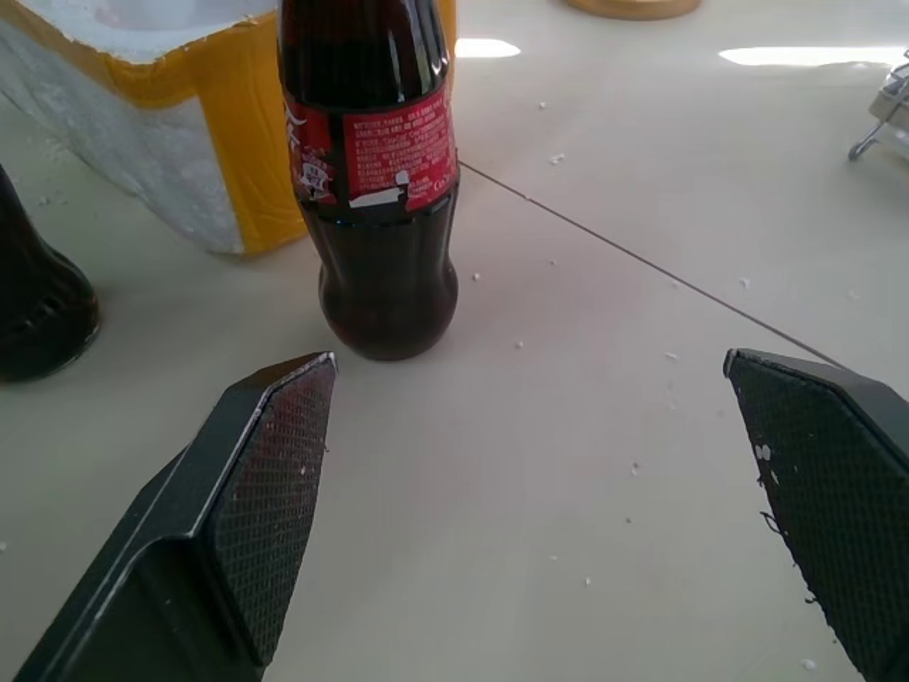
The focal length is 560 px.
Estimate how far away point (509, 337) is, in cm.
25.0
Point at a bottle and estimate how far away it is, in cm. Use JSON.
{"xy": [364, 63], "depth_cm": 14.5}
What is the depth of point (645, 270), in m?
0.28
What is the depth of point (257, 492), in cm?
6.7
